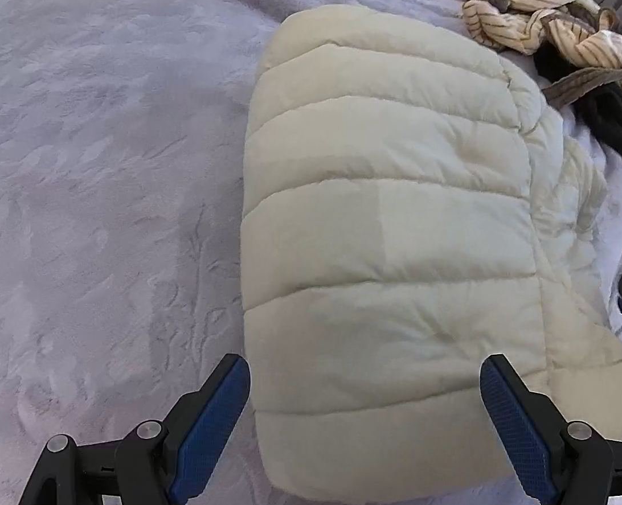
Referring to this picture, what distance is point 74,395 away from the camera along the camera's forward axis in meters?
0.15

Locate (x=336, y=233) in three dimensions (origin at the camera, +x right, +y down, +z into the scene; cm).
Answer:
(1.0, -0.7, 13.3)

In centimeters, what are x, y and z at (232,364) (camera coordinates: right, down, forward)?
(-2.6, 3.6, 10.8)

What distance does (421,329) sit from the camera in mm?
118

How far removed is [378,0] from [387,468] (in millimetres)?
546

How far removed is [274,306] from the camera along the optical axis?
133mm

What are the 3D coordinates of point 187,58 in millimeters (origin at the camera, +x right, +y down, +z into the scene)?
(-115, -169, 264)

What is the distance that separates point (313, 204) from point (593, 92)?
1.729 ft

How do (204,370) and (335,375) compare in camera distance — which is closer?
(335,375)

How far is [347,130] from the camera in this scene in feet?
0.48

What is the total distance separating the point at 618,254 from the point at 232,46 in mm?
490

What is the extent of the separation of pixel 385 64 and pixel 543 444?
0.588 ft

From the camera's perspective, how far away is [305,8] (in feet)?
1.07

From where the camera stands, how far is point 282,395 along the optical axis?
12.2 centimetres

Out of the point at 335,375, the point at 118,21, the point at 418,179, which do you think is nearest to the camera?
the point at 335,375

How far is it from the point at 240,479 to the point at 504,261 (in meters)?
0.17

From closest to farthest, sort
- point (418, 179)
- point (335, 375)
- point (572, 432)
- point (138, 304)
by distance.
1. point (572, 432)
2. point (335, 375)
3. point (418, 179)
4. point (138, 304)

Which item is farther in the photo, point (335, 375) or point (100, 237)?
point (100, 237)

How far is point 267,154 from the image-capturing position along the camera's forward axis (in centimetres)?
15.8

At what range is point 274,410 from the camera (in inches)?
4.87

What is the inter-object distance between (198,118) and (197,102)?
18mm

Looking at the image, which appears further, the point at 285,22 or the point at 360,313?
the point at 285,22

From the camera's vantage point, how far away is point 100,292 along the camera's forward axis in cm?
17.9
